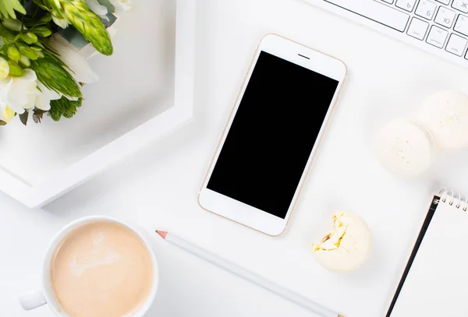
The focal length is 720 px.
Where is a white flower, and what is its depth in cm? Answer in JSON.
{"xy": [75, 62], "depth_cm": 49.5}
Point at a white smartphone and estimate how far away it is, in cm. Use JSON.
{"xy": [271, 134], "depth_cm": 61.8}
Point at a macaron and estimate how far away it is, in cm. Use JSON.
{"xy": [344, 244], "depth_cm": 58.9}
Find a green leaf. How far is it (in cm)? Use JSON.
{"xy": [55, 76], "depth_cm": 47.8}
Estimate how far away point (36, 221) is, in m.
0.615
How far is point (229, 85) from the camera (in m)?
0.615
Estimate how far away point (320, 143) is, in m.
0.611
